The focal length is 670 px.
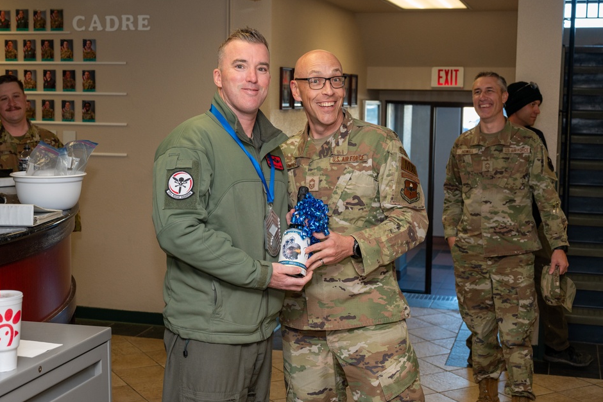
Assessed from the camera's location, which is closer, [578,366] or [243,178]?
[243,178]

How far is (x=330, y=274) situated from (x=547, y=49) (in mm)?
3235

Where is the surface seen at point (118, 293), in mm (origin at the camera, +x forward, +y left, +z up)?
(5887, 1608, -808)

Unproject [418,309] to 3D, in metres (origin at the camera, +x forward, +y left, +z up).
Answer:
(7.01, -1.22, -1.13)

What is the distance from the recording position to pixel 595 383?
15.5ft

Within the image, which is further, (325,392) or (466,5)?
(466,5)

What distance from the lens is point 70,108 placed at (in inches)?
228

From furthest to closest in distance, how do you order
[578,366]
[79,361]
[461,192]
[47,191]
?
[578,366], [461,192], [47,191], [79,361]

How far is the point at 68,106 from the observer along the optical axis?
5.79 m

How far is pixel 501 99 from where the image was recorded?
13.2 feet

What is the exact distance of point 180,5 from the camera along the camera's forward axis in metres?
5.50

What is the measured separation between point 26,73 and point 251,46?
4283mm

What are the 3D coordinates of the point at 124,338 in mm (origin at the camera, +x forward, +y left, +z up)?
(5492, 1448, -1127)

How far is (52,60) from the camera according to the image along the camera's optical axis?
5.80m

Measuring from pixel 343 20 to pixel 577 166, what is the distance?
2.93 meters

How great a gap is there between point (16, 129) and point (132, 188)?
1121mm

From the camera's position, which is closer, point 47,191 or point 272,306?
point 272,306

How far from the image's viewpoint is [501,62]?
25.4ft

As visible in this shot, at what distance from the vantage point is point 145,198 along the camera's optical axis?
5.71 meters

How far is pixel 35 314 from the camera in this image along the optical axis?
8.94 feet

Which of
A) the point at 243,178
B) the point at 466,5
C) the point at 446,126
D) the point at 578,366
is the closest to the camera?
the point at 243,178

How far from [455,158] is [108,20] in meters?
3.23

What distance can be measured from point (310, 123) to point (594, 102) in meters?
5.81
